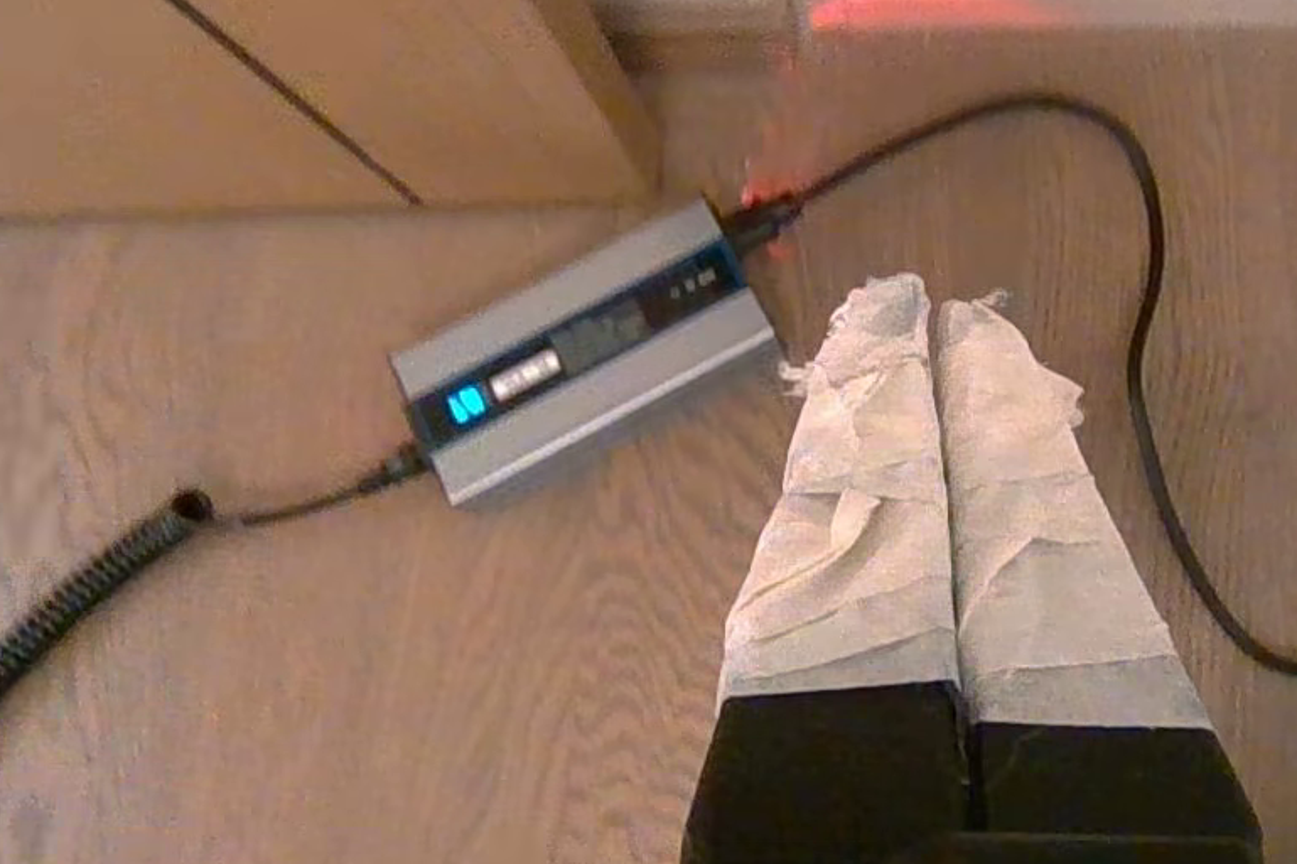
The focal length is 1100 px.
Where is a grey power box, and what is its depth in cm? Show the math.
Position in the image: (538, 377)
Endpoints: (418, 441), (740, 272)
Size in the image = √((740 - 418)² + (441 - 272)²) = 364 px
Actual size ≈ 21.6 cm
Depth = focal length × actual size / size in the image = 1100 × 21.6 / 364 = 65.3 cm
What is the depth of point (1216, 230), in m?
0.692
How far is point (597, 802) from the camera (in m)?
0.645
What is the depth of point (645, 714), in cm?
65.4
